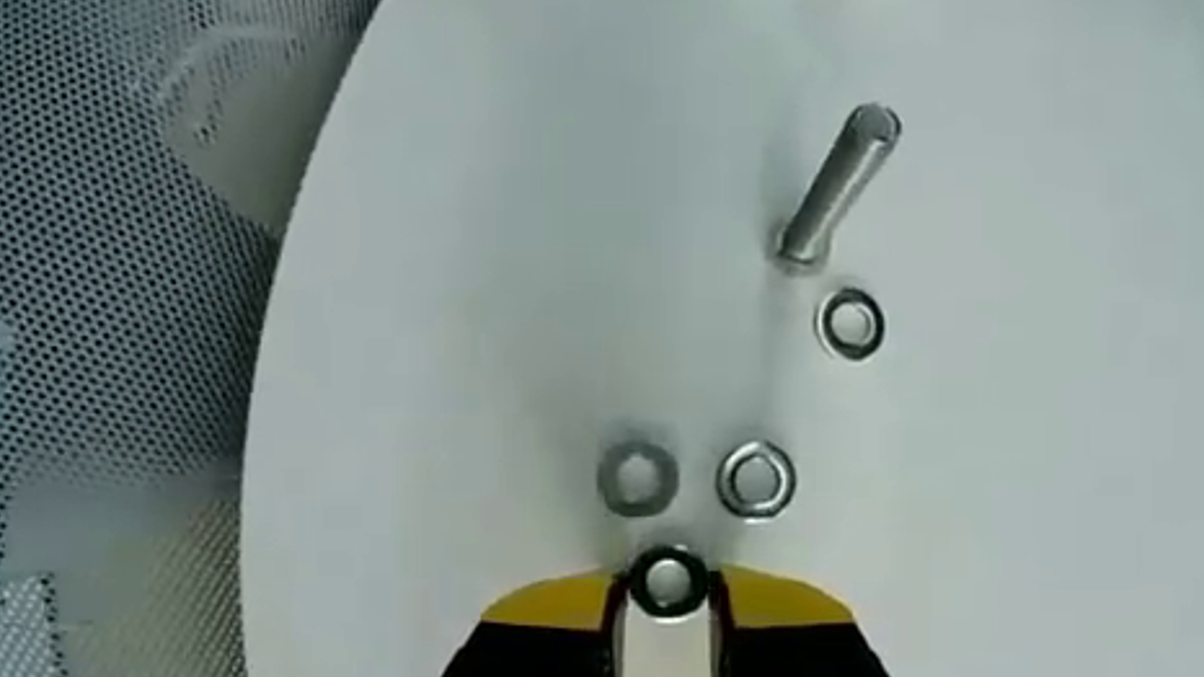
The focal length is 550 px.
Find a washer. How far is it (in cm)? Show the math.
Location: (755, 453)
Edge pixels: (728, 509), (785, 452)
Size in pixels = √((785 - 728)² + (509 - 452)²) = 81 px
True size ≈ 1.9 cm
Distance = focal length × true size / size in pixels = 550 × 1.9 / 81 = 12.9 cm
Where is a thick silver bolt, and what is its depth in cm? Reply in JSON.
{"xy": [871, 130], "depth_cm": 8.2}
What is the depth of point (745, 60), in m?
0.157
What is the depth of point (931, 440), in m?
0.129
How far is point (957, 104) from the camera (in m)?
0.153
